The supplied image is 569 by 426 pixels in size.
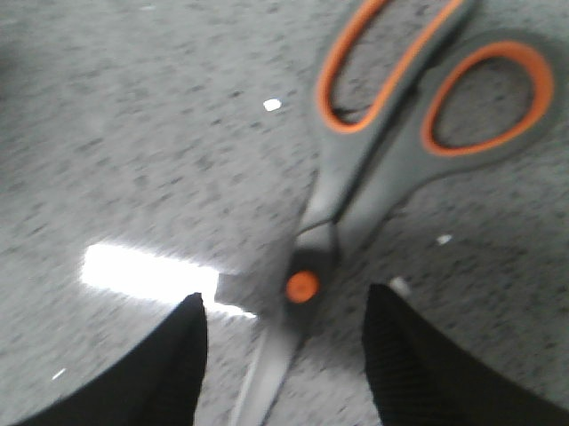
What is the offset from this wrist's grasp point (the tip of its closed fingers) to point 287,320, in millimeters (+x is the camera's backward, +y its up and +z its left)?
(-41, -11, 1)

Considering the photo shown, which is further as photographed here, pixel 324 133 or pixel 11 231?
pixel 11 231

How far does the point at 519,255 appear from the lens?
0.501ft

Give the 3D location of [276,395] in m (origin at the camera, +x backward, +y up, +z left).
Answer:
(-0.163, -0.072, 0.004)

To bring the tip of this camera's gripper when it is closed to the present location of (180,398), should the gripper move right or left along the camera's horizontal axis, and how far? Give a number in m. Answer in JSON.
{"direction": "left", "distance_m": 0.022}

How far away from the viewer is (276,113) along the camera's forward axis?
0.165 meters

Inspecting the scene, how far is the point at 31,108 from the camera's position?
0.179m

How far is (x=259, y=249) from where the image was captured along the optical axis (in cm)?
16.5

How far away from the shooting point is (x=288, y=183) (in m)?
0.164

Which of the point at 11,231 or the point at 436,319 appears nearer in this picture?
the point at 436,319

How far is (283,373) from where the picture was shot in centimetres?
15.9

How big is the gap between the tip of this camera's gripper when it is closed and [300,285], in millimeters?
37

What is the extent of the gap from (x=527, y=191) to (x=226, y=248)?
4.33 inches

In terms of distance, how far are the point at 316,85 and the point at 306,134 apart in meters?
0.019

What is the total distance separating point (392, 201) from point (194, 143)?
0.257ft

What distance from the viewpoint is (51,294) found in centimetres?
17.6

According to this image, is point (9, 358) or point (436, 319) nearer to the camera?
point (436, 319)

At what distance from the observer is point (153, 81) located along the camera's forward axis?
172mm

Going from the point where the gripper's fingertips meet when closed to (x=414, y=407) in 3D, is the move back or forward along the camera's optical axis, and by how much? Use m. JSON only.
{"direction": "back", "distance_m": 0.038}

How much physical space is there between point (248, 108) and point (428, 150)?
0.223 ft

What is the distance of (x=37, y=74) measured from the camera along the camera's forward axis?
17.9 cm

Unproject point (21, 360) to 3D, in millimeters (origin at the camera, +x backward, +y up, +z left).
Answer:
(-177, -63, 107)

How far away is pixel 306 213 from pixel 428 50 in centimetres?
6.9

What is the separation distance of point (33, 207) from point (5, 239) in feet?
0.058

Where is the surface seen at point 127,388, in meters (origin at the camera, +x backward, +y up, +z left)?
(-0.072, -0.030, 0.026)
